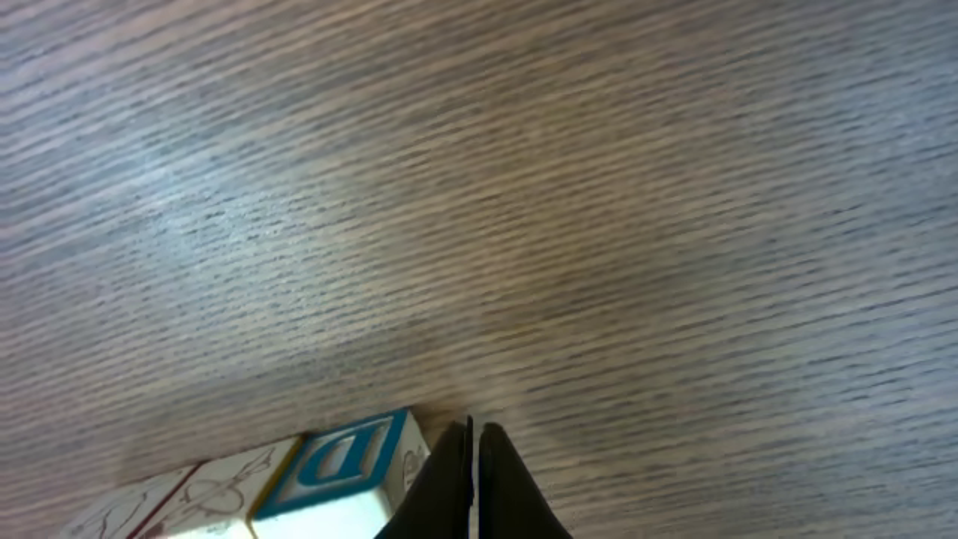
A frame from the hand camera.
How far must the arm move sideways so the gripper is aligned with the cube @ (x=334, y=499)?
1.1 in to the left
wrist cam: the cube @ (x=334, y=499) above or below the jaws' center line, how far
0.4 in down
